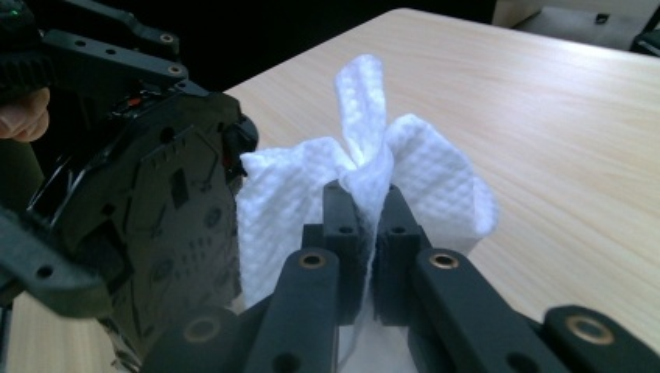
Query: Which one is farther, camera-wise: the surface at [614, 159] or the surface at [366, 310]?
Result: The surface at [614, 159]
Query: Which one is farther, camera-wise: the bunched white wipe at [413, 165] or the surface at [592, 118]?
Result: The surface at [592, 118]
Query: Which one is farther, camera-wise: the surface at [327, 106] or the surface at [526, 215]?
Result: The surface at [327, 106]
Query: Which one is farther, camera-wise: the surface at [604, 111] or the surface at [592, 235]?
Result: The surface at [604, 111]
Query: Next, the distance between the bunched white wipe at [413, 165] and the surface at [614, 159].
Result: 0.244 metres
